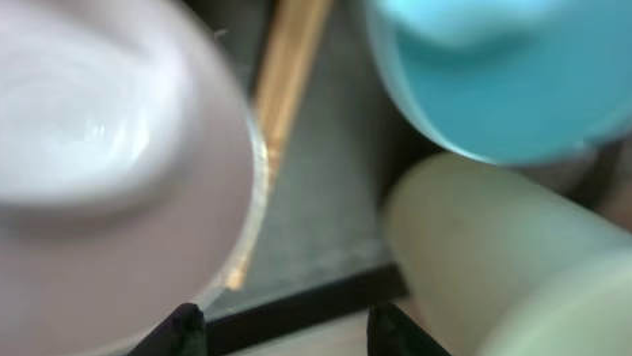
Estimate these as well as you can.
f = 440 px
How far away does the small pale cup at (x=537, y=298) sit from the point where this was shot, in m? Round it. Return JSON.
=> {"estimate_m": 0.12}
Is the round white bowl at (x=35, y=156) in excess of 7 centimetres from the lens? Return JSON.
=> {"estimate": true}
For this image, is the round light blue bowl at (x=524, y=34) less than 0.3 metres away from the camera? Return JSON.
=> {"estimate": true}
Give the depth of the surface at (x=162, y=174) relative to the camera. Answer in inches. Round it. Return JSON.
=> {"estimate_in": 6}
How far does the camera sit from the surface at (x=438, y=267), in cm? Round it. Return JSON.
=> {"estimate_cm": 16}
